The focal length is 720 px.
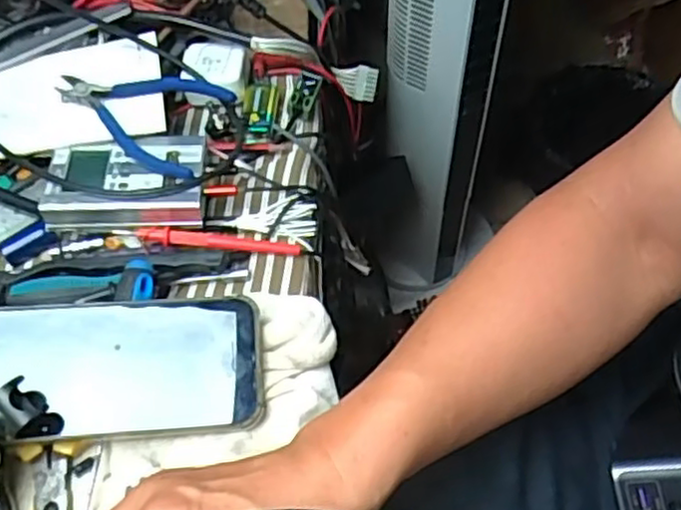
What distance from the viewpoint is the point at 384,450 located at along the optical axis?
331 millimetres

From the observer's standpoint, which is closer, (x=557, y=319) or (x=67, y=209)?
(x=557, y=319)

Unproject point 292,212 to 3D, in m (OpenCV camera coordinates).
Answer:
(-0.034, -0.030, 0.512)

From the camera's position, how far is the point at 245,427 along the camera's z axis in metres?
0.406

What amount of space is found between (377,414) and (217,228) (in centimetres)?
21.3

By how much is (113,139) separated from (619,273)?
34.1 centimetres

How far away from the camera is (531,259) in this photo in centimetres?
37.2

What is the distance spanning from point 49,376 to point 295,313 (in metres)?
0.146

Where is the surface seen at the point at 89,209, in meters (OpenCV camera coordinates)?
(-0.164, -0.030, 0.477)

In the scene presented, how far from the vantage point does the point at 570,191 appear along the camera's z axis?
15.49 inches

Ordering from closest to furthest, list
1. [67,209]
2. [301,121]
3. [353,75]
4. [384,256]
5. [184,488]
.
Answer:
[184,488] < [67,209] < [301,121] < [353,75] < [384,256]

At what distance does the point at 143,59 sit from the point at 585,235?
13.82 inches

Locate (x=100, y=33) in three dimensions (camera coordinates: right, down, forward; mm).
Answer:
(-178, -164, 540)

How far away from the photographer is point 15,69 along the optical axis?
20.98 inches

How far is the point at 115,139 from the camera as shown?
19.60 inches

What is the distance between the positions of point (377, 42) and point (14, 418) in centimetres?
75.2

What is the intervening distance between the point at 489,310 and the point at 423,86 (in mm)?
568

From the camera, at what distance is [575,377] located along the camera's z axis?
1.253 feet

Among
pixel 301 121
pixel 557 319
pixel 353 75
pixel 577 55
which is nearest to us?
pixel 557 319

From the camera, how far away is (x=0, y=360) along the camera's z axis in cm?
40.4

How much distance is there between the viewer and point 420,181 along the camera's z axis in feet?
3.358

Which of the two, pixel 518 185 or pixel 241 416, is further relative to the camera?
pixel 518 185

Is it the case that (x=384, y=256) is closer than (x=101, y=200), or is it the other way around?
(x=101, y=200)
